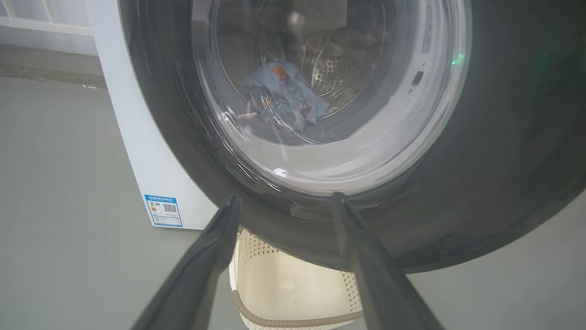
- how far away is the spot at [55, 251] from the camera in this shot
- 45.7 cm
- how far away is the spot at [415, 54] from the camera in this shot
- 33.6 cm
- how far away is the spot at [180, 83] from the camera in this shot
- 31.1 cm
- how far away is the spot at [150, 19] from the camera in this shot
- 25.6 cm
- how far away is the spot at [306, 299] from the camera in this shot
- 48.9 cm
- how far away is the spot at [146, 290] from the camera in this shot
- 43.9 cm
